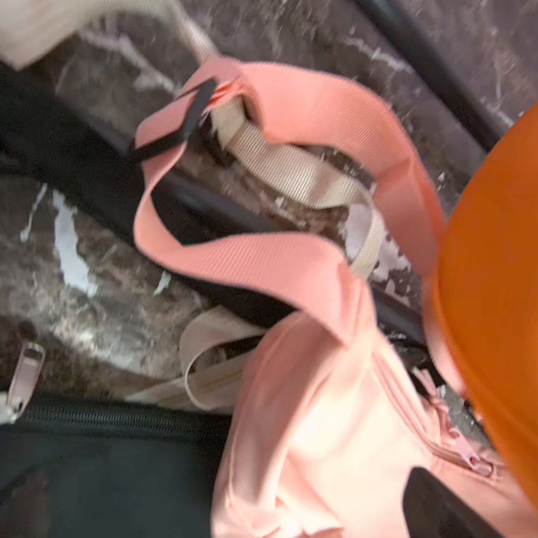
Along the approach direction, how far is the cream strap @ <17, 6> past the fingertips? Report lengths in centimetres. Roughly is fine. 11
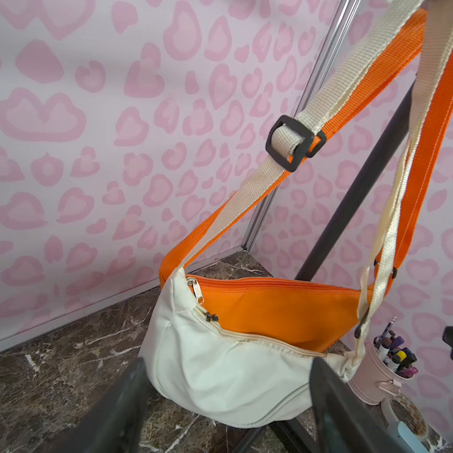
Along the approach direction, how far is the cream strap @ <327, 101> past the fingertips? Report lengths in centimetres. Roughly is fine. 13
